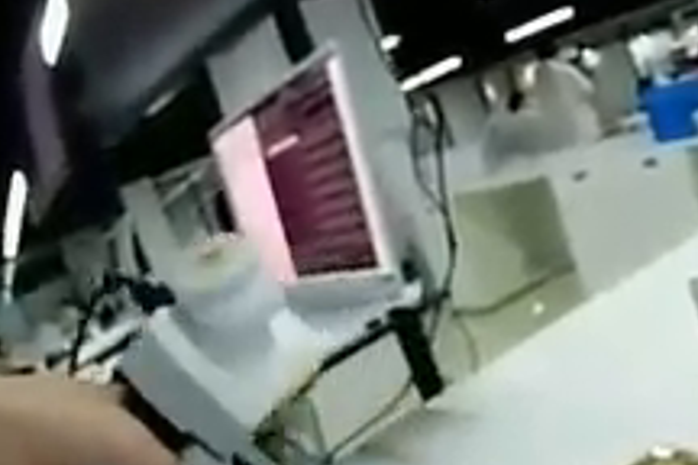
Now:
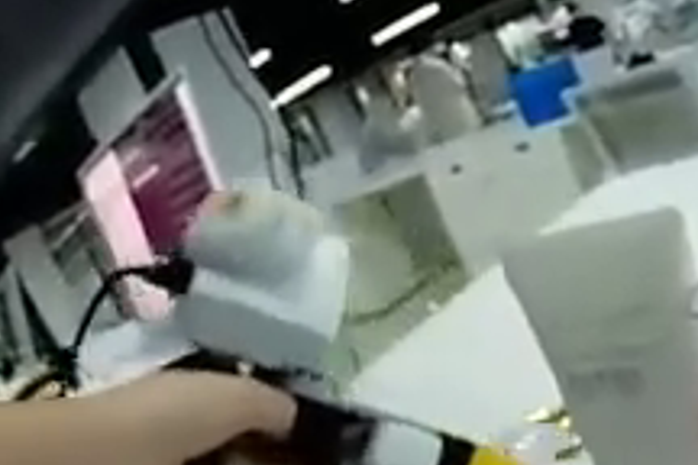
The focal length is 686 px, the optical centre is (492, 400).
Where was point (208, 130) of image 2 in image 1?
[354, 107]
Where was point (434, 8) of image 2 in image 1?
[570, 12]
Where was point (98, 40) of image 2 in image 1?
[251, 3]
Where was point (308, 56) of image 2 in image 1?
[440, 45]
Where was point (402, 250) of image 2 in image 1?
[515, 249]
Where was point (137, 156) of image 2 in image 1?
[275, 125]
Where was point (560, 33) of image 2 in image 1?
[692, 52]
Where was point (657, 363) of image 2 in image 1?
out of view
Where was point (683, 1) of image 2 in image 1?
out of view
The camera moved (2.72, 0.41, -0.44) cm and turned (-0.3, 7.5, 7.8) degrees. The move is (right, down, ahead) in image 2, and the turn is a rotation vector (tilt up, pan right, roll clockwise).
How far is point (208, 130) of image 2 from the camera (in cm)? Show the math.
Same point in image 1: (354, 107)
Lens distortion: too large to triangulate
Estimated depth ≈ 55.6 cm
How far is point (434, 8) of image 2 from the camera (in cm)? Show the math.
Same point in image 1: (570, 12)
Lens distortion: too large to triangulate
Estimated depth ≈ 503.9 cm
